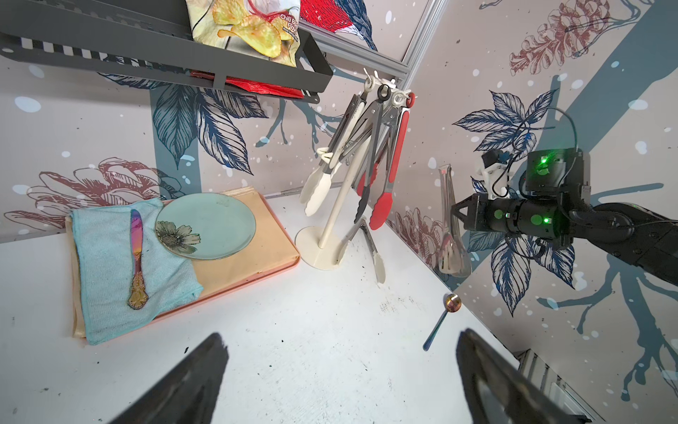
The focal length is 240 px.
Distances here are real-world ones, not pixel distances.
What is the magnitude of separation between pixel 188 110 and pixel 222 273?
33.0 cm

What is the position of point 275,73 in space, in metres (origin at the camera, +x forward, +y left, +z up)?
(0.372, 0.097, 0.195)

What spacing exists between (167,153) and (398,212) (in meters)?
0.716

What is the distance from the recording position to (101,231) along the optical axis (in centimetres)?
43.9

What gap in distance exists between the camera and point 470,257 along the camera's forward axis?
28.67 inches

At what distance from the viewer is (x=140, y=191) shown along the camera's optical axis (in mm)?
525

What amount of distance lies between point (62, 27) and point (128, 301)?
350 millimetres

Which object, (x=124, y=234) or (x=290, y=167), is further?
(x=290, y=167)

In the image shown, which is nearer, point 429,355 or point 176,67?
point 176,67

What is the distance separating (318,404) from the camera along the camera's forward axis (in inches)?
15.29

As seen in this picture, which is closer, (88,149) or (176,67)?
(176,67)

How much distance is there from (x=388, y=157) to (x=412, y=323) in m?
0.381

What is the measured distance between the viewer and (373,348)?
1.609ft

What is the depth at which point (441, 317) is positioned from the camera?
613 millimetres

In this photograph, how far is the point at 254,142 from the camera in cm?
65.1

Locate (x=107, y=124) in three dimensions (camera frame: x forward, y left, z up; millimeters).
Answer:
(432, 418, 141)

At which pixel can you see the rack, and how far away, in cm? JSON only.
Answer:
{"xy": [331, 220], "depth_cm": 58.7}

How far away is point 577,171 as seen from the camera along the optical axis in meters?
0.328
